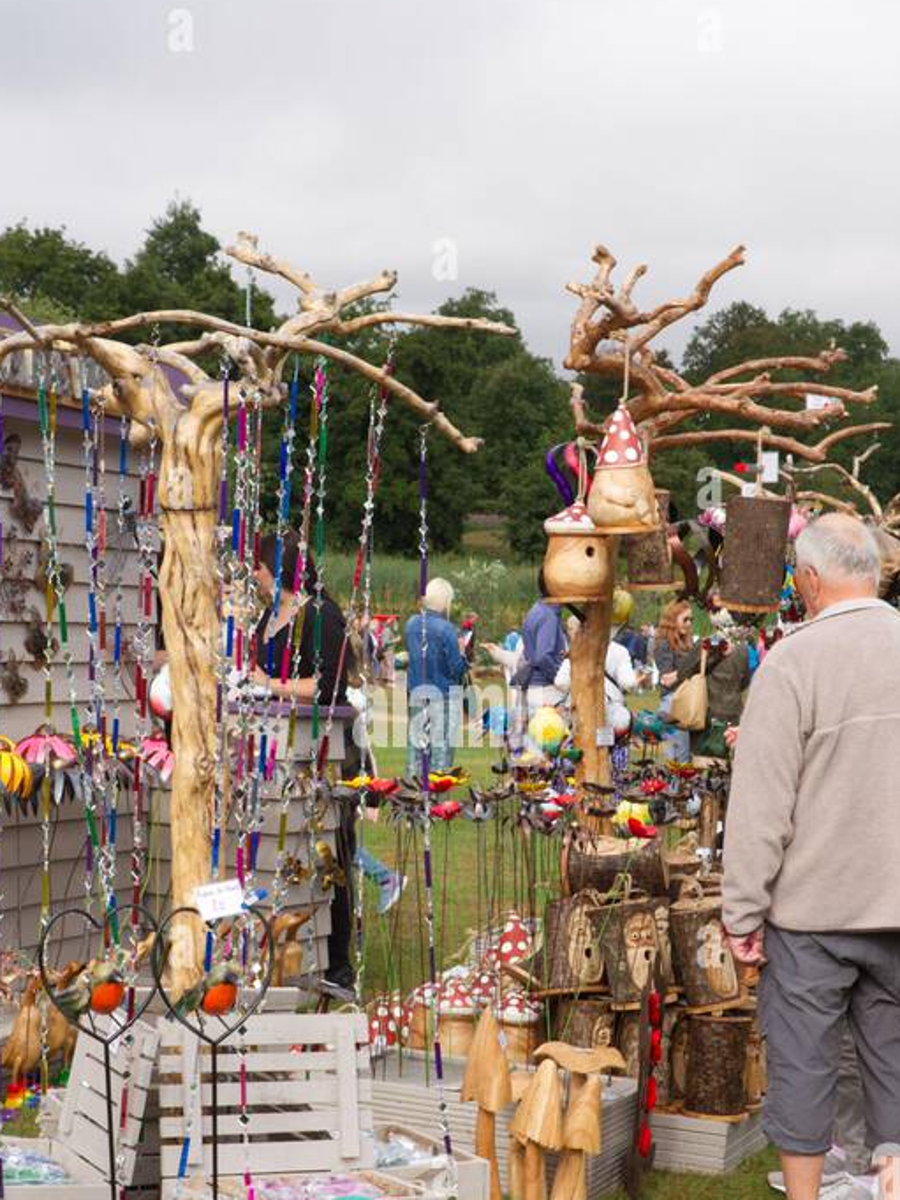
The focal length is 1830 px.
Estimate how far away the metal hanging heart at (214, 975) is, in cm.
448.8
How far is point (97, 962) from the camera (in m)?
4.168
